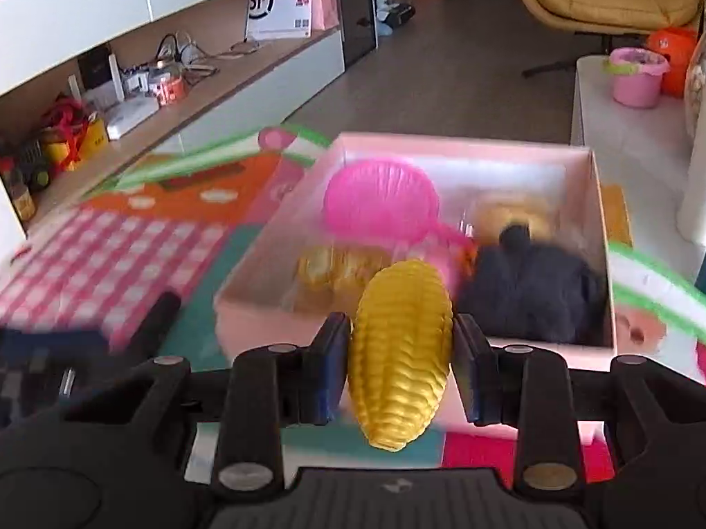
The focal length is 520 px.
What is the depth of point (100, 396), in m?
0.072
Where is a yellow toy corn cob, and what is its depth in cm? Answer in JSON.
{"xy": [401, 338], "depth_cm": 12.0}
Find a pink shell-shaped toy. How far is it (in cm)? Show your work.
Location: (381, 196)
Opposite edges: (322, 202), (439, 202)
Size in the image = 439 − 322 = 117 px
Actual size ≈ 8.5 cm
Distance from the camera = focal length × actual size ÷ size in the image = 520 × 8.5 ÷ 117 = 37.8 cm
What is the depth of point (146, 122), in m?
1.370
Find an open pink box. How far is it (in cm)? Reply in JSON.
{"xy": [246, 324], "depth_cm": 23.9}
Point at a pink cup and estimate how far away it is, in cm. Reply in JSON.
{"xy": [637, 75], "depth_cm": 84.4}
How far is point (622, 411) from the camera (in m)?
0.076
